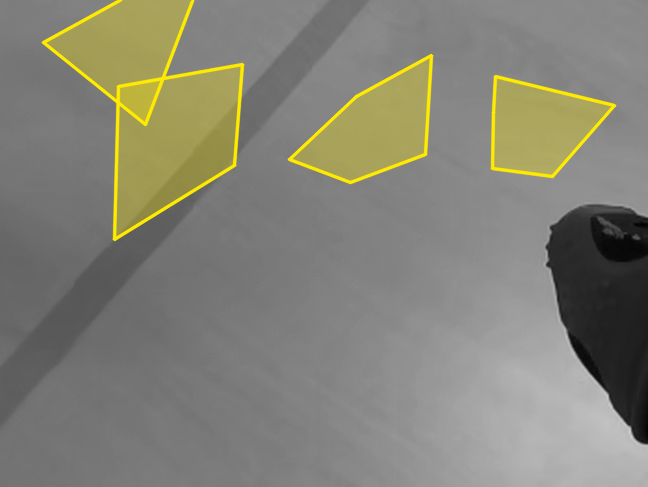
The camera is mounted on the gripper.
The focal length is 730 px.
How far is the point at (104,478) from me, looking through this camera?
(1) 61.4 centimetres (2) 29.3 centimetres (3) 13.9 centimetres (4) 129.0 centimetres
(2)
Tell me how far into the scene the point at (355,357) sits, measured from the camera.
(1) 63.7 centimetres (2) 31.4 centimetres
(2)
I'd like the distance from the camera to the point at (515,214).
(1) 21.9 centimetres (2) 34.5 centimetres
(2)
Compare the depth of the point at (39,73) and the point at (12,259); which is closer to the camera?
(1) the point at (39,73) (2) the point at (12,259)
(2)
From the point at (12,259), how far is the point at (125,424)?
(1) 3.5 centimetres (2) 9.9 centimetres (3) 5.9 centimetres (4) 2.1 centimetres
(2)
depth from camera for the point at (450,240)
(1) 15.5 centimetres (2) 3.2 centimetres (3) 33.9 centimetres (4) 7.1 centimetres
(3)
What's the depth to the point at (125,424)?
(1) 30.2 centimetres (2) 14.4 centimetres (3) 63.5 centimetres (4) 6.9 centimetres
(1)
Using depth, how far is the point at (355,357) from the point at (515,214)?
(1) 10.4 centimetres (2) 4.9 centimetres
(1)
